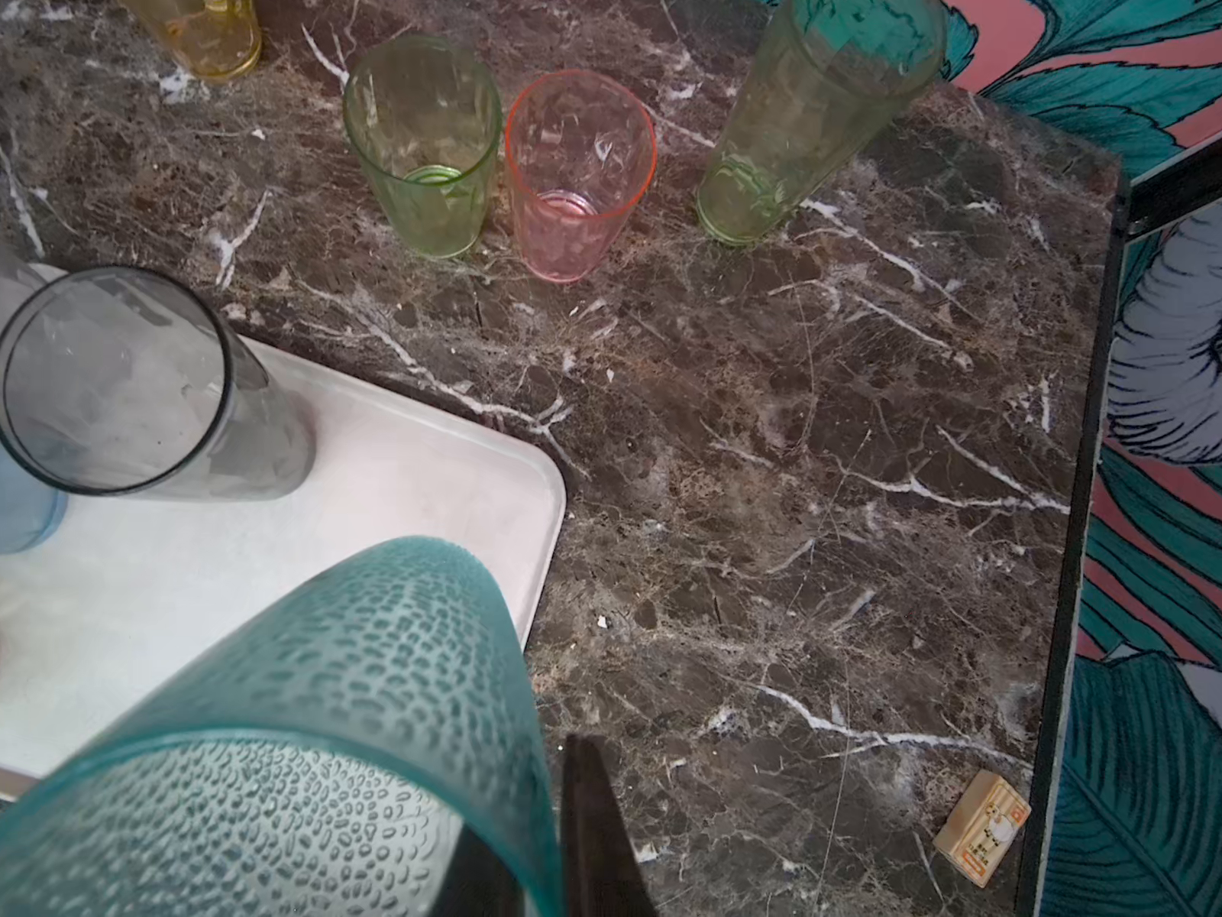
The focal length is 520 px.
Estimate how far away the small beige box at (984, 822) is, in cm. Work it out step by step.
Actual span ≈ 6.3 cm
Endpoints: (956, 868), (1009, 783)
Span in pixels = sqrt((1009 - 956)^2 + (868 - 783)^2) = 100 px
Distance from the camera = focal length * actual span / span in pixels = 520 * 6.3 / 100 = 32.8 cm
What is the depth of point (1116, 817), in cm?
36.5
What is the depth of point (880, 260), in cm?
39.6
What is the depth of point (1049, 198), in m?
0.419
